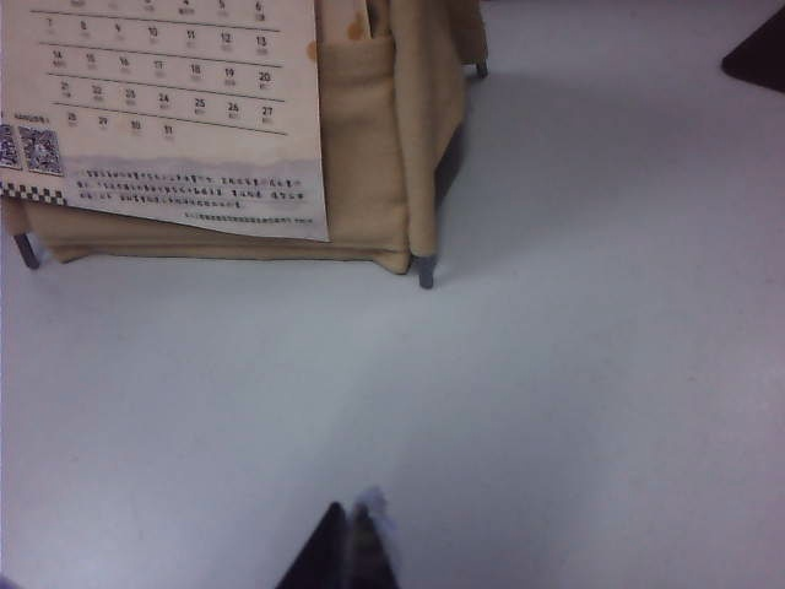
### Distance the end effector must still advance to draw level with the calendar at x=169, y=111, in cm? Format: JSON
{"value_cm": 13.7}

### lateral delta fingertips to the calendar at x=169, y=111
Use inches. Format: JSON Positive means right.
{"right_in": -2.9}

